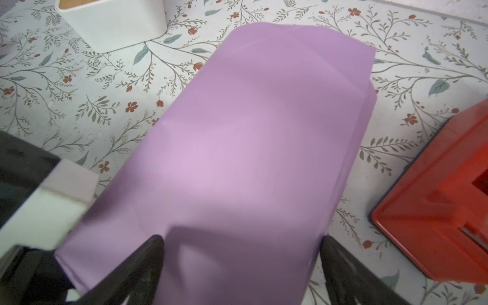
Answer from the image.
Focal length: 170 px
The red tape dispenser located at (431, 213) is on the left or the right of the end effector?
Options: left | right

right

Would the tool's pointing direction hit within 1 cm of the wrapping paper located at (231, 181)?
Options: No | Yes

No

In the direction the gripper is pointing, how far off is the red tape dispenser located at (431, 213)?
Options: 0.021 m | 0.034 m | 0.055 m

0.021 m

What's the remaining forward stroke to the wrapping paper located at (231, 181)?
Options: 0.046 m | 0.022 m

0.022 m

